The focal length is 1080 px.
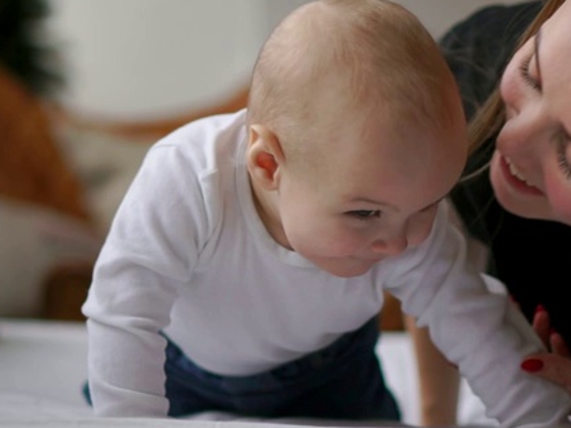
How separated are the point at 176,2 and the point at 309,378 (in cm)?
196

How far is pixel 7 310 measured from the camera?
2.25m

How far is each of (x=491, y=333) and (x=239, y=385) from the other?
0.28m

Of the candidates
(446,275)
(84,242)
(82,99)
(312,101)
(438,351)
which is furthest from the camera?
(82,99)

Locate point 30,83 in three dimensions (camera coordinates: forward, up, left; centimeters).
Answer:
(281, 34, 66)

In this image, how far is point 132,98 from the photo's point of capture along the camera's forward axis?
2.96m

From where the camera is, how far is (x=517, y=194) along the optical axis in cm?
100

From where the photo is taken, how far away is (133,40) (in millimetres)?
2973

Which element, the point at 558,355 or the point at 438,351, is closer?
the point at 558,355

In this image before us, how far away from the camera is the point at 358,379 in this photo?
1182 mm

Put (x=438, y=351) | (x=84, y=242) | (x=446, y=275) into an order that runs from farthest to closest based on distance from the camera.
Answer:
1. (x=84, y=242)
2. (x=438, y=351)
3. (x=446, y=275)

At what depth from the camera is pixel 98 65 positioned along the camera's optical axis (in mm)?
2971

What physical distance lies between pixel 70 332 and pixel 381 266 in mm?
830

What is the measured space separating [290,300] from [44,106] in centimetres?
184

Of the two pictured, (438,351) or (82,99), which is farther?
(82,99)

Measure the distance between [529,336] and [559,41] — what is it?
305mm

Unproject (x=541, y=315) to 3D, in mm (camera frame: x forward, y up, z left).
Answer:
(1184, -113, -283)

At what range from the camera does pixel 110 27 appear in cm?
298

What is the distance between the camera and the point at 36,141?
2612 millimetres

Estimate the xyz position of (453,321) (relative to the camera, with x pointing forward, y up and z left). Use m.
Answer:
(1.02, -0.10, -0.16)

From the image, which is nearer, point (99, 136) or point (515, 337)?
point (515, 337)

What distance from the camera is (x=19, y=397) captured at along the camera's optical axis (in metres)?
1.20

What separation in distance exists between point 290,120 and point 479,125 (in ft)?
0.87
